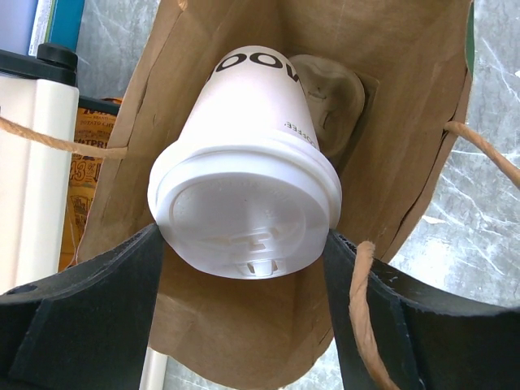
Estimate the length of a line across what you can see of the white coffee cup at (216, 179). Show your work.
Real size ≈ 8.0 cm
Opposite edges: (150, 206), (316, 140)
Size in pixels = √((316 − 150)² + (206 − 140)²) = 179 px
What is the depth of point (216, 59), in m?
0.20
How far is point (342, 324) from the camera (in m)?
0.11
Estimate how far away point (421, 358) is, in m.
0.06
